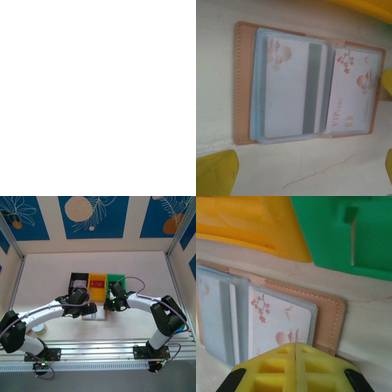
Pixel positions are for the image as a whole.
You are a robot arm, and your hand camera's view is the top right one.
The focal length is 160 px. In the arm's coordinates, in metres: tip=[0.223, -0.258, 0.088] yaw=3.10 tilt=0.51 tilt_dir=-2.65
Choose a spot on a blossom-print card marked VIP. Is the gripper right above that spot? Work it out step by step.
Blossom-print card marked VIP: pixel (353, 94)
Where the gripper would land: (283, 125)
Gap right in the picture ~ 0.079 m
Gap up in the picture ~ 0.021 m
Picture right, in the arm's axes = (cos(yaw), sin(yaw)) = (cos(3.10), sin(3.10)) = (-0.999, 0.042)
Picture up, in the arm's axes = (-sin(yaw), cos(yaw)) = (-0.042, -0.999)
Move = gap right * picture right + gap up * picture up = 0.079 * (-0.999, 0.042) + 0.021 * (-0.042, -0.999) = (-0.080, -0.018) m
Target = tip + move = (0.223, -0.258) + (-0.080, -0.018) = (0.143, -0.276) m
Distance to move = sqrt((-0.080)**2 + (-0.018)**2) = 0.082 m
Lined up (within 0.02 m)? 0.082 >= 0.02, so no
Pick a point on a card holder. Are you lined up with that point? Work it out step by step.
Card holder: pixel (243, 81)
Where the gripper would land: (283, 125)
Gap right in the picture ~ -0.030 m
Gap up in the picture ~ 0.040 m
Picture right, in the arm's axes = (cos(yaw), sin(yaw)) = (cos(3.10), sin(3.10)) = (-0.999, 0.042)
Picture up, in the arm's axes = (-sin(yaw), cos(yaw)) = (-0.042, -0.999)
Move = gap right * picture right + gap up * picture up = -0.030 * (-0.999, 0.042) + 0.040 * (-0.042, -0.999) = (0.028, -0.041) m
Target = tip + move = (0.223, -0.258) + (0.028, -0.041) = (0.251, -0.299) m
Distance to move = sqrt(0.028**2 + (-0.041)**2) = 0.050 m
Lined up (within 0.02 m)? 0.050 >= 0.02, so no
